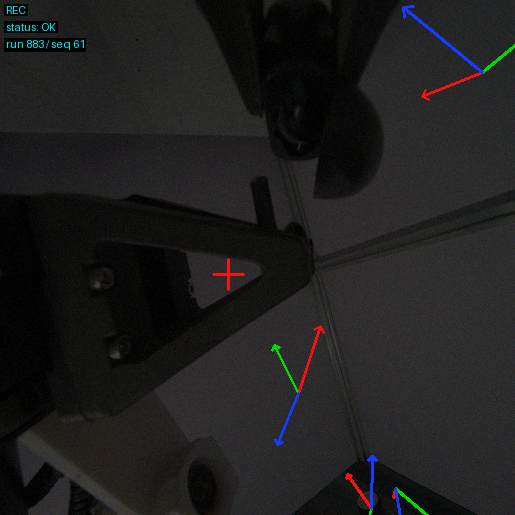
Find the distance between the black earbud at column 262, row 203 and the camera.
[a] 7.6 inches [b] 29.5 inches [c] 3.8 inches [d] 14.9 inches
[c] 3.8 inches
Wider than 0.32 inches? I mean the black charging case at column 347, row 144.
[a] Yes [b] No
[a] Yes
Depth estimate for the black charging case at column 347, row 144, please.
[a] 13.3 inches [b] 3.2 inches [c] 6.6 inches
[b] 3.2 inches
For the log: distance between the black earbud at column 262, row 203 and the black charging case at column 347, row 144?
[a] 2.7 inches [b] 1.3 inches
[b] 1.3 inches
